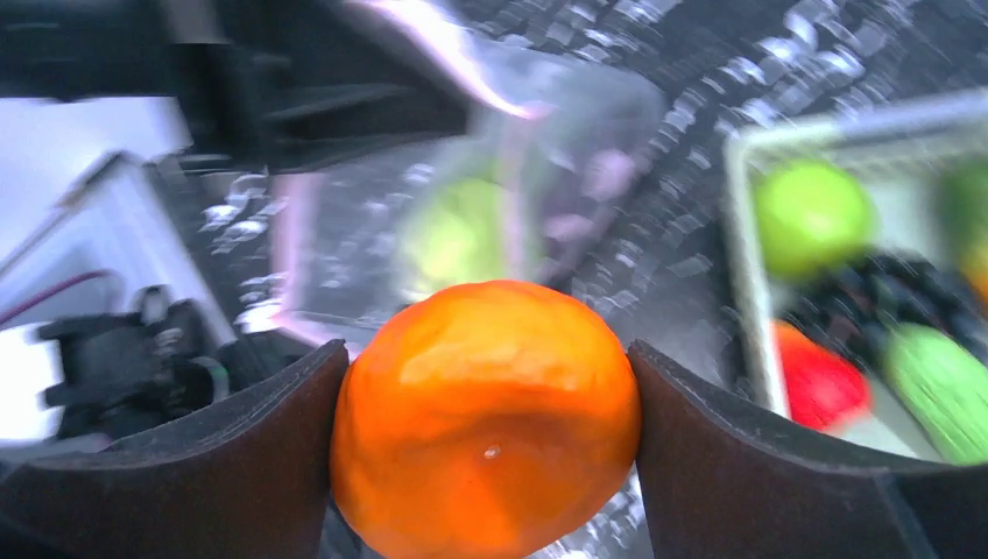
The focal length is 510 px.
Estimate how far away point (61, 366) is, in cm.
33.2
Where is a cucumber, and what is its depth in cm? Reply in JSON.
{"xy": [934, 373], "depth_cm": 27.8}
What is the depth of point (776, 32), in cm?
42.6
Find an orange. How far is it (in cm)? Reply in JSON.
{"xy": [488, 425], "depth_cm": 10.1}
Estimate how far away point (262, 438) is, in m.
0.08
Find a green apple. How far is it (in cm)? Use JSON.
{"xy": [814, 206], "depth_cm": 30.9}
